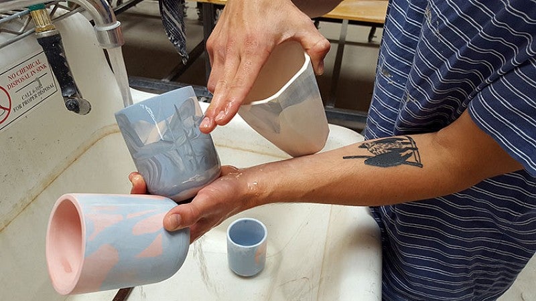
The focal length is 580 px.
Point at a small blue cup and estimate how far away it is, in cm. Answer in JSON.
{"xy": [246, 246], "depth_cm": 72.3}
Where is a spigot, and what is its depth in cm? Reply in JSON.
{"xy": [57, 59], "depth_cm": 57.4}
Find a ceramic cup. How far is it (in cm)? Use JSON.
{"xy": [112, 243], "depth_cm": 44.7}
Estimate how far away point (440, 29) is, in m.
0.49
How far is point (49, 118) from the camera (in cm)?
67.9
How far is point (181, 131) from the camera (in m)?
0.48
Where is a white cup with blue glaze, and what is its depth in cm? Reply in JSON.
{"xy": [170, 144], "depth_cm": 48.1}
